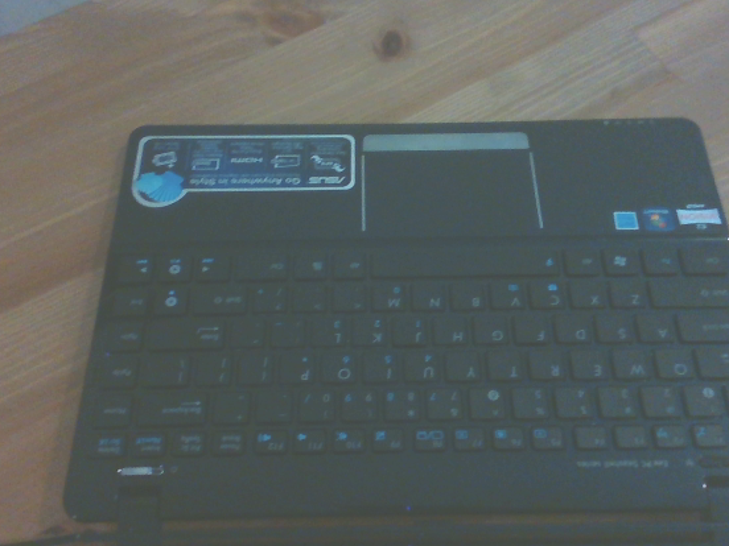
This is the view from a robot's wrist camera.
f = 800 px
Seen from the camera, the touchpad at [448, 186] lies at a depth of 15.9 inches.
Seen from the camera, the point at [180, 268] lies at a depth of 14.9 inches.
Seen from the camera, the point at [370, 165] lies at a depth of 16.2 inches.
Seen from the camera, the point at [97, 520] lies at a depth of 12.8 inches.
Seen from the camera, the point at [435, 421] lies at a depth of 13.6 inches.
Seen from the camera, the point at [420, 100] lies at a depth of 17.5 inches.
